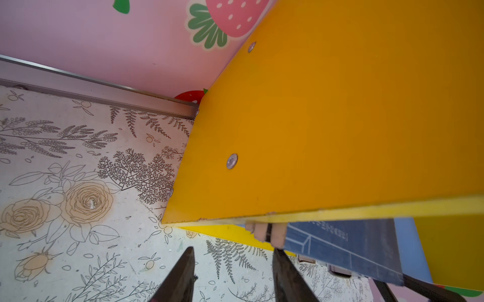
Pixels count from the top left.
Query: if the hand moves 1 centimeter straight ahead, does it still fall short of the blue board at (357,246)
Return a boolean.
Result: true
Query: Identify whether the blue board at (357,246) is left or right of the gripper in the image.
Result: right
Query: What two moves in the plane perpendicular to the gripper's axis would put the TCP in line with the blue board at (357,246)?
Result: right 0.091 m, then down 0.022 m
